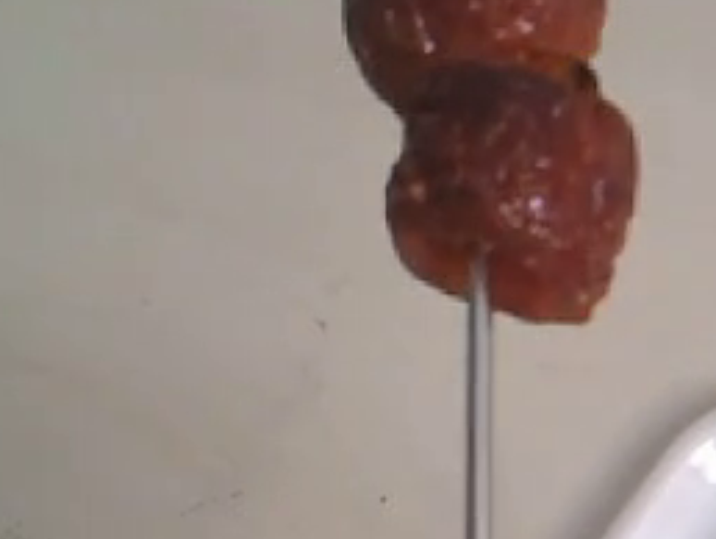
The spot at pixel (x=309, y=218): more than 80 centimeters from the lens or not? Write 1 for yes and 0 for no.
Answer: 0
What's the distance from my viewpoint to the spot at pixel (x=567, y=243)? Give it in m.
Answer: 0.113 meters
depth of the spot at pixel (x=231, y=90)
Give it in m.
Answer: 0.521 meters
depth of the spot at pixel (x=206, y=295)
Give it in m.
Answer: 0.459 meters
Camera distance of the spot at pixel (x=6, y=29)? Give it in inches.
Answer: 25.4 inches
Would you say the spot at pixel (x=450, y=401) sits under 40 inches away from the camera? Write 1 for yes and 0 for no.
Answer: 1
